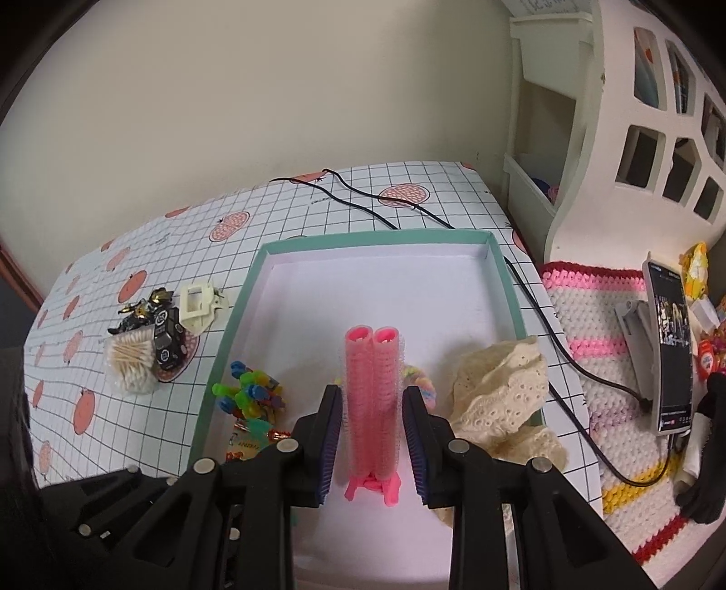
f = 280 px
Q: Looking at this photo, what's the depth of the spot at pixel (393, 213)?
A: 319 mm
Q: Looking at this photo, what's the depth of the spot at pixel (166, 468)?
A: 168 mm
Q: Looking at this photo, what's the depth of the spot at pixel (535, 282)?
A: 236 mm
Q: Looking at this photo, what's the depth of the spot at pixel (254, 349)?
A: 227 mm
Q: Looking at this photo, what's the depth of the spot at pixel (600, 259)?
A: 226 mm
Q: Looking at this photo, what's the depth of the spot at pixel (478, 93)?
A: 322 mm
Q: What is the distance between the camera and the spot at pixel (473, 526)?
A: 46 mm
Q: For the log: distance between the spot at pixel (254, 349) and the spot at pixel (166, 468)?
A: 140 mm
